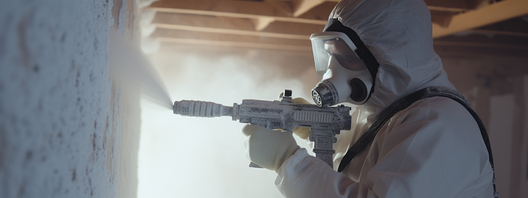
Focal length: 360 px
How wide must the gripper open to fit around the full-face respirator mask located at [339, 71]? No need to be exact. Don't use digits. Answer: seventeen centimetres
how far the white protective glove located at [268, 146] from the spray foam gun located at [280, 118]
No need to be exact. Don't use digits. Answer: nine centimetres
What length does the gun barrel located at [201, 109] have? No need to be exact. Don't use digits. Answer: sixteen centimetres
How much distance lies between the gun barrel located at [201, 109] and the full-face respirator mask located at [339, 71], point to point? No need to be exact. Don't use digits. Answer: forty-one centimetres
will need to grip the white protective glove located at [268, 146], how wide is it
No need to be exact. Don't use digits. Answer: eleven centimetres
